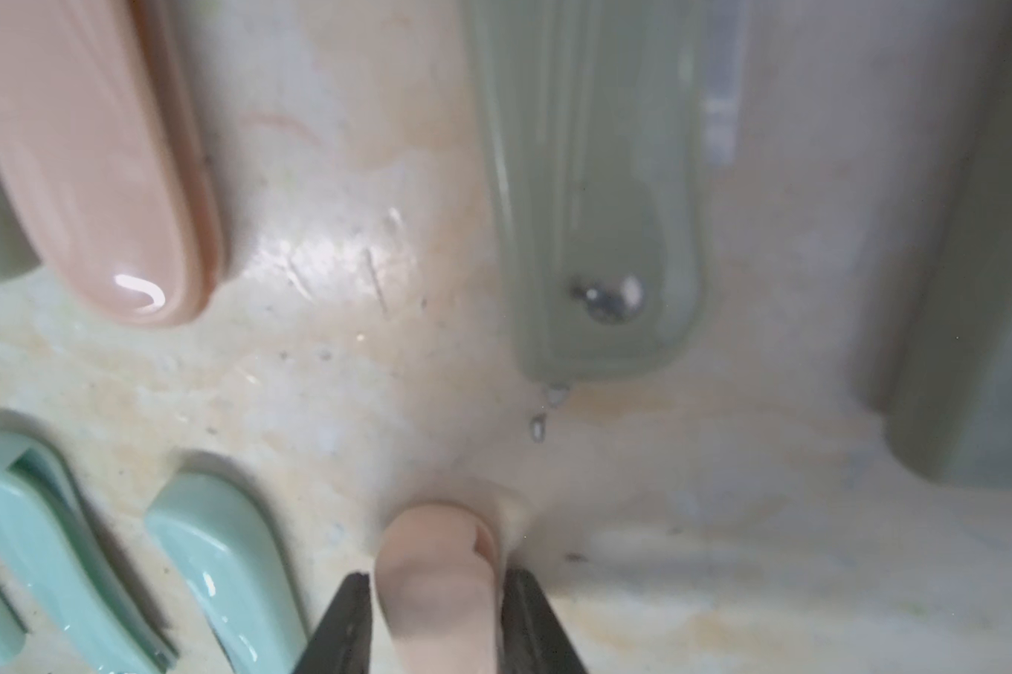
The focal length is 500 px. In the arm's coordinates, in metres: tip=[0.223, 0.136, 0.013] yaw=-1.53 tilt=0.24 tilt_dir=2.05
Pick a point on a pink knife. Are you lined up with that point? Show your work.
Pink knife: pixel (423, 542)
Going straight down, the gripper lands at: (445, 582)
Error right in the image ≈ -0.003 m
Error up in the image ≈ 0.014 m
Image right, in the arm's axes = (cos(yaw), sin(yaw)) = (cos(-1.53), sin(-1.53)) = (0.041, -0.999)
Image up, in the arm's axes = (-sin(yaw), cos(yaw)) = (0.999, 0.041)
Move = error right * image right + error up * image up = -0.003 * (0.041, -0.999) + 0.014 * (0.999, 0.041) = (0.014, 0.004) m
New position = tip + move = (0.223, 0.136) + (0.014, 0.004) = (0.237, 0.140) m
Length of the move = sqrt(0.014^2 + 0.004^2) = 0.015 m
Lined up (within 0.02 m)? 0.015 < 0.02, so yes
